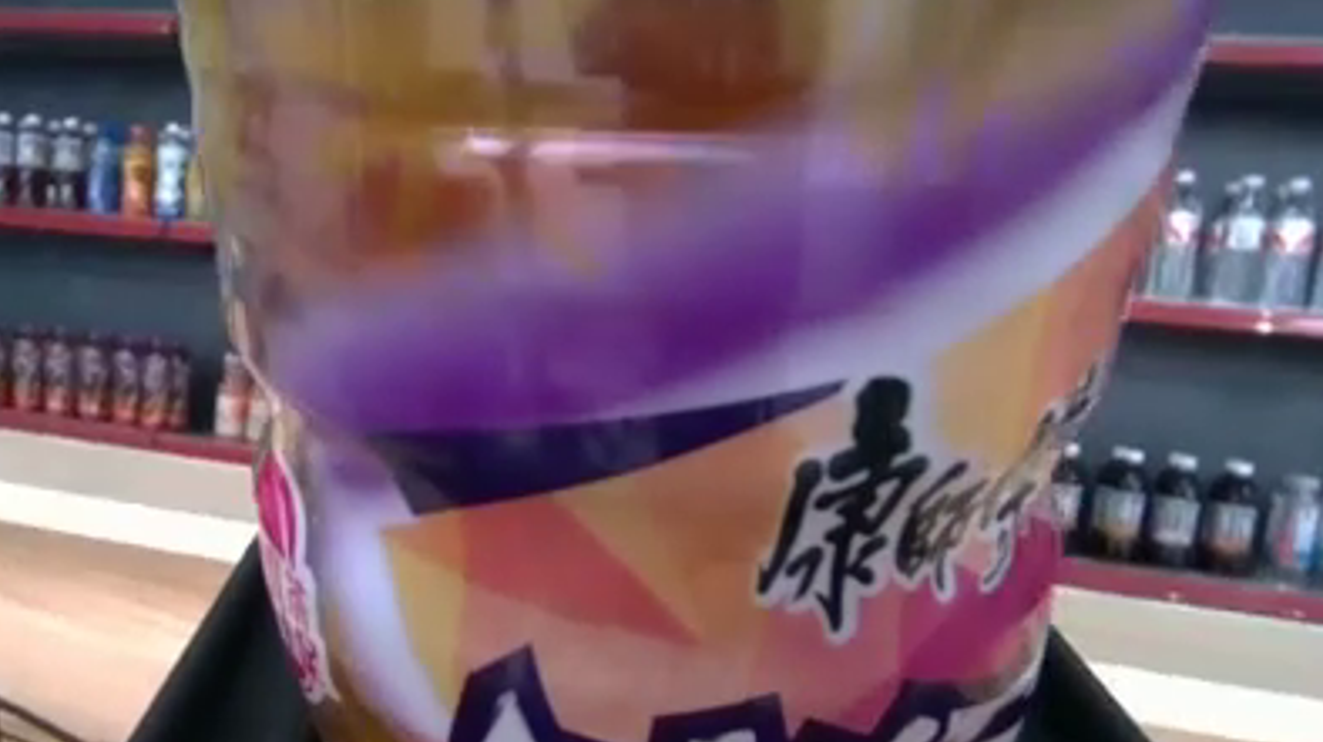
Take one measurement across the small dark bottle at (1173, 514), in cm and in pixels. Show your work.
Real size ~ 17.4 cm
Opposite edges: (1167, 566), (1182, 453)
Size in the image = sqrt((1182 - 1167)**2 + (566 - 453)**2) = 114 px
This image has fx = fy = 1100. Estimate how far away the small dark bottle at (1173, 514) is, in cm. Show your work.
Depth = focal length * real size / size in the image = 1100 * 17.4 / 114 = 167.9 cm
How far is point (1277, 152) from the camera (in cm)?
171.8
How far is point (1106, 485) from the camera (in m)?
1.655
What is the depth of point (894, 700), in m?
0.071
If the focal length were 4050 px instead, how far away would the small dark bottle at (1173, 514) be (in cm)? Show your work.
Depth = focal length * real size / size in the image = 4050 * 17.4 / 114 = 618.2 cm
